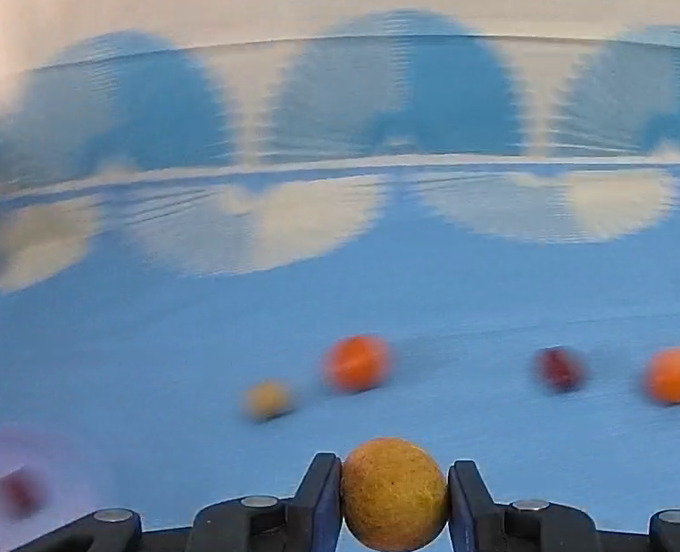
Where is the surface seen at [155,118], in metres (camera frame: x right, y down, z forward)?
(-0.199, -0.171, 0.689)

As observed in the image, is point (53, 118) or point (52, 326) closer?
point (52, 326)

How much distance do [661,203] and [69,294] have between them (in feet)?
1.920

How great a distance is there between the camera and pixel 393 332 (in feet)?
1.627

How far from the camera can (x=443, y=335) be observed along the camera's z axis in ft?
1.589

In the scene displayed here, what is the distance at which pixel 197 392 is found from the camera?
0.467 meters

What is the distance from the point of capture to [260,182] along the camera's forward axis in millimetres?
706

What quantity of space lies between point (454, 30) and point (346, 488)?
2.021ft

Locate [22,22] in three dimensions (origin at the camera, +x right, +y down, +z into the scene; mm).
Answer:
(-359, -286, 652)

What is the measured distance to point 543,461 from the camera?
367 millimetres

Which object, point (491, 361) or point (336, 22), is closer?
point (491, 361)

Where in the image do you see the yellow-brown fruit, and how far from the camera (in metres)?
(395, 495), 0.120 metres

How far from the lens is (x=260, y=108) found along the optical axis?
2.256 feet

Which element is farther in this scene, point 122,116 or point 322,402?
point 122,116

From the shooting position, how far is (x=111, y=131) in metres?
0.690

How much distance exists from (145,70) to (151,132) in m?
0.068

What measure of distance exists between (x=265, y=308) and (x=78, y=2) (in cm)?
41.0

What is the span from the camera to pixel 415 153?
2.295 feet
